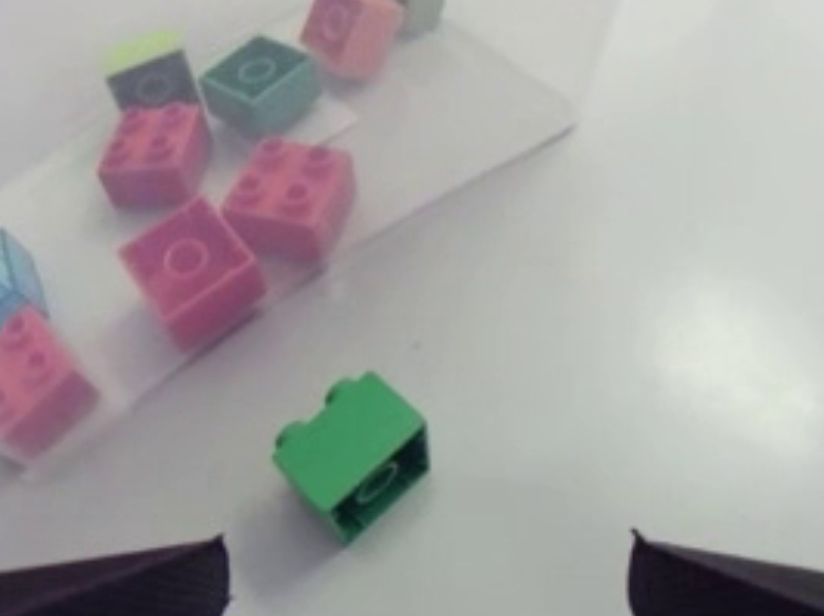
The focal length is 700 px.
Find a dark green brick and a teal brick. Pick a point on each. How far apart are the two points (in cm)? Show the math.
Dark green brick: at (354, 453), depth ≈ 15.5 cm
Teal brick: at (261, 82), depth ≈ 13.6 cm
Difference across the image ≈ 8.1 cm
Depth difference = 15.5 − 13.6 = 1.9 cm
Distance = √(difference across the image² + depth difference²) = √(8.1² + 1.9²) = 8.3 cm
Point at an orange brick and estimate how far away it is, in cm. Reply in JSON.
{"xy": [351, 23], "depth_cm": 13.8}
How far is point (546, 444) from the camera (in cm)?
18.7
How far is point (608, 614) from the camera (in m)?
0.17
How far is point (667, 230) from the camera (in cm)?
22.0
